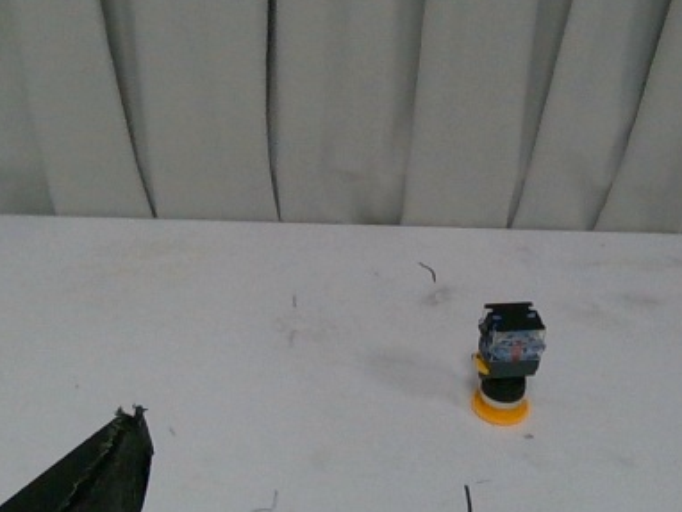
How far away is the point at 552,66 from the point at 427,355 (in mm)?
273

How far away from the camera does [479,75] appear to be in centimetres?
60.1

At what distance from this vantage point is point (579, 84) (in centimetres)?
60.8

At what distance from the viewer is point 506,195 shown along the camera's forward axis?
0.678m

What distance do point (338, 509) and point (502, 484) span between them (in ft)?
0.331

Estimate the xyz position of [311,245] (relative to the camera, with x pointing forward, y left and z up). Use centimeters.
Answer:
(67.2, 2.7, 1.0)

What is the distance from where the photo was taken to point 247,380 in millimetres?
505

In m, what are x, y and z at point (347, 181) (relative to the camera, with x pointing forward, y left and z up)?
(0.676, -0.006, 0.071)

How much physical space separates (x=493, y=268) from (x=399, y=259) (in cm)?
8.6

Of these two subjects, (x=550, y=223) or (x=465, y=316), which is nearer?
(x=465, y=316)

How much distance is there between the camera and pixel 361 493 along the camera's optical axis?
41.7 centimetres

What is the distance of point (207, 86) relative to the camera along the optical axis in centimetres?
61.3

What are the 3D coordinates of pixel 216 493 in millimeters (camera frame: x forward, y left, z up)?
(416, 73, -139)

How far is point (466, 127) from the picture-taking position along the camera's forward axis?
631 mm

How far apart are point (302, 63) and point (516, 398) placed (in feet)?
1.068

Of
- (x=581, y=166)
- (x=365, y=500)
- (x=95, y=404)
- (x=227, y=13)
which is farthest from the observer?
(x=581, y=166)

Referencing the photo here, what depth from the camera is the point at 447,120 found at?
627 mm

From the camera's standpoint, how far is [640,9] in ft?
1.889

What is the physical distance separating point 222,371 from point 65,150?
0.913 ft

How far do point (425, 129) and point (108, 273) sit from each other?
0.305m

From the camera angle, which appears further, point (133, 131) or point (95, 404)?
point (133, 131)

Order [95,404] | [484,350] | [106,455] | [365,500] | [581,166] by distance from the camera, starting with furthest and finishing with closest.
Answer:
[581,166] > [95,404] > [484,350] > [365,500] > [106,455]

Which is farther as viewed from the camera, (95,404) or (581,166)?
(581,166)
